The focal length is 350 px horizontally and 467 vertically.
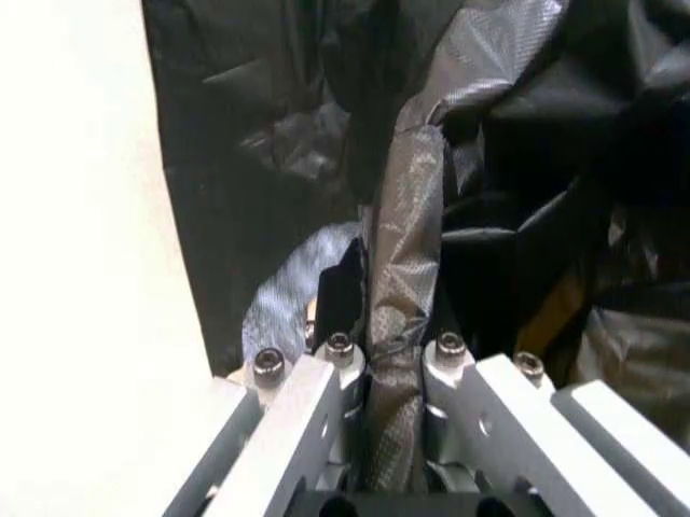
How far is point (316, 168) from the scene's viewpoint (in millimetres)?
289

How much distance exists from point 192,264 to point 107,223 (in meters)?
0.105

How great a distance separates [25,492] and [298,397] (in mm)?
381

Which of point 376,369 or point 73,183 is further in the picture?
point 73,183

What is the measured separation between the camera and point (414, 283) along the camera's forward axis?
0.338 ft

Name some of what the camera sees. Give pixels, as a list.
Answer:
- bag (404, 248)

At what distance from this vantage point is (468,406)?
83 mm

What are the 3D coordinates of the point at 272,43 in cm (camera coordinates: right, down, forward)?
(-4.4, -10.3, 21.9)

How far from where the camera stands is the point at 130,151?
252 millimetres

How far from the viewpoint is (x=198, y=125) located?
0.191 m

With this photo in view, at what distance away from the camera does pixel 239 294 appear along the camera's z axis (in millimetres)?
248

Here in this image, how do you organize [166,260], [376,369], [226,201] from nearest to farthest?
[376,369], [226,201], [166,260]

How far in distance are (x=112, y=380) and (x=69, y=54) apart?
0.199 metres

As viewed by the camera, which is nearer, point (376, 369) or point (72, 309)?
point (376, 369)

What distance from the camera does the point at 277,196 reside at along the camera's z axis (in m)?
0.263

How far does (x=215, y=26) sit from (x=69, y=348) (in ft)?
0.771

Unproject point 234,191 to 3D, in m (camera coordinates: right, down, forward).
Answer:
(-0.070, -0.034, 0.226)

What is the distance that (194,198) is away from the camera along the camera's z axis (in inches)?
7.94
